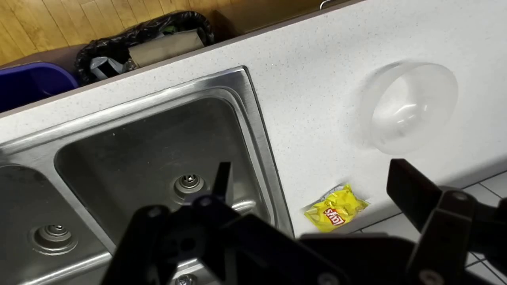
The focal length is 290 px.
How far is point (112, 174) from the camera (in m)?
0.70
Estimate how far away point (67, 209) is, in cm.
65.2
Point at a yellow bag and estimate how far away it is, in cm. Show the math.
Position in the image: (336, 207)
Endpoints: (314, 225), (354, 195)
Size in the image = √((354 - 314)² + (225 - 195)²) = 50 px
True size ≈ 13.1 cm
Distance from the camera = focal length × true size / size in the image = 290 × 13.1 / 50 = 76.0 cm
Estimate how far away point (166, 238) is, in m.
0.10
